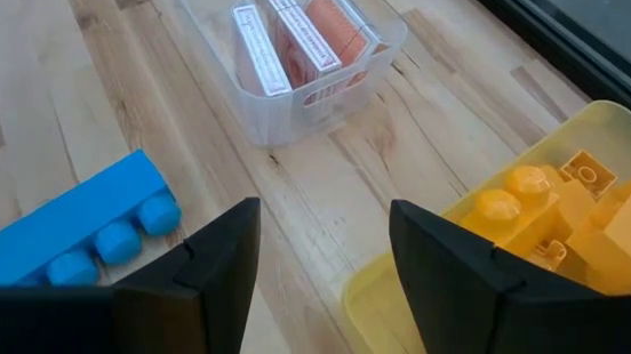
The gap between the jaw tips and the large blue plastic brick at (38, 252) is about 22.0 cm.
To be in line with the yellow bin at (607, 131), the fingertips should slide 22.5 cm to the right.
The yellow bin at (607, 131) is at a depth of 27.6 cm.
